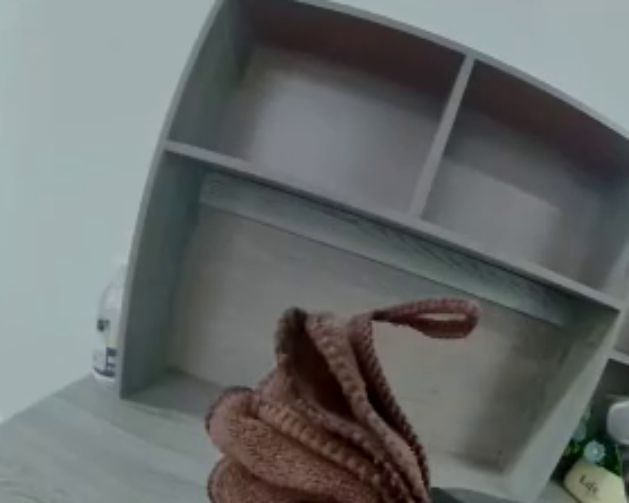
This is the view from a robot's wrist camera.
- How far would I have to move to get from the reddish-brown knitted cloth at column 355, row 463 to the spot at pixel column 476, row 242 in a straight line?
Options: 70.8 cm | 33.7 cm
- 33.7 cm
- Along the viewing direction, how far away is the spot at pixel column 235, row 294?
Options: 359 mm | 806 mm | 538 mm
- 538 mm
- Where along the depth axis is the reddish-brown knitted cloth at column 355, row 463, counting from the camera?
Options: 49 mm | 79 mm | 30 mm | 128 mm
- 79 mm
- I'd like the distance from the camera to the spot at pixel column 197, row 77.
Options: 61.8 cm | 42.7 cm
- 42.7 cm
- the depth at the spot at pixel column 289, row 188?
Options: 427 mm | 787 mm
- 427 mm
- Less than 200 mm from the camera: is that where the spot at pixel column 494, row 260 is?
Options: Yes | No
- No
